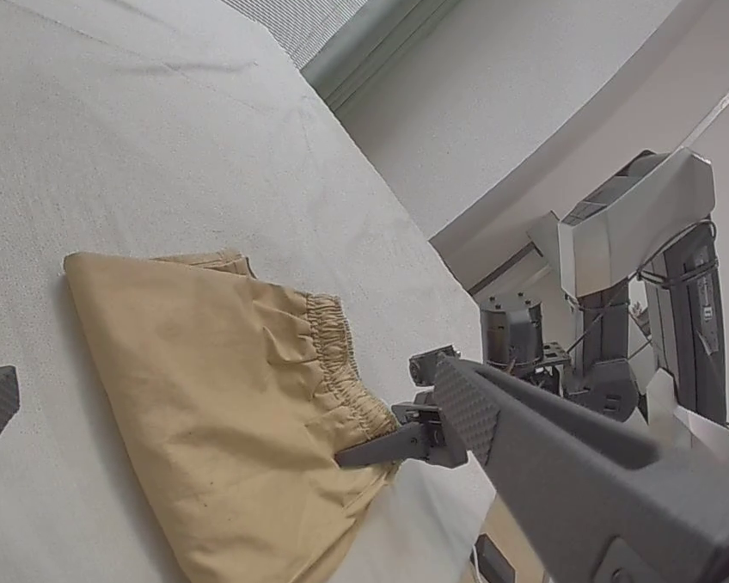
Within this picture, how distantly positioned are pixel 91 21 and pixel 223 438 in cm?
54.7

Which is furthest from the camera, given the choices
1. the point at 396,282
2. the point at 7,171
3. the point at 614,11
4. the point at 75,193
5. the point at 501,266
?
the point at 501,266

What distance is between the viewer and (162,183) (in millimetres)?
410

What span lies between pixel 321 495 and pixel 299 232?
37.2 centimetres

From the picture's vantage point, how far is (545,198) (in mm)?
2531

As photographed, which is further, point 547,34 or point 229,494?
point 547,34

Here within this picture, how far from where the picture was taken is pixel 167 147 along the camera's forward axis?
451mm

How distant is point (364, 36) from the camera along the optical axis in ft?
5.456

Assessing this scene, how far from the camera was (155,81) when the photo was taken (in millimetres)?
504

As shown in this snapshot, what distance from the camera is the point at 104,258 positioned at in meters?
0.262

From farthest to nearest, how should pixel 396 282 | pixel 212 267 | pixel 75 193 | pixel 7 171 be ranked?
pixel 396 282
pixel 212 267
pixel 75 193
pixel 7 171

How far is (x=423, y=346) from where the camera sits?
0.751 metres

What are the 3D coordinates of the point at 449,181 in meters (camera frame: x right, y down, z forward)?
(0.395, -0.478, 2.041)

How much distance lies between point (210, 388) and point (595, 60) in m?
2.099

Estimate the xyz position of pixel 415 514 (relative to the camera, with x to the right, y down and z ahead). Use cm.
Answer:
(6.2, 23.2, 48.1)

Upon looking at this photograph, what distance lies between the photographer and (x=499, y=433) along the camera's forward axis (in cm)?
9.2

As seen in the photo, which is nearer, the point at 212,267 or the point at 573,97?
the point at 212,267

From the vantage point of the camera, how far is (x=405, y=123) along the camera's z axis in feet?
6.648

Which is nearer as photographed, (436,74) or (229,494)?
(229,494)

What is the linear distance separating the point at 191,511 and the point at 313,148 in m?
0.801

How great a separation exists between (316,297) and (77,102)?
30.9 centimetres

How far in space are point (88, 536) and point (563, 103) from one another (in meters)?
2.120

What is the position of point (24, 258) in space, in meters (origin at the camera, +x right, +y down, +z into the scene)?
(-0.219, -0.009, 0.240)
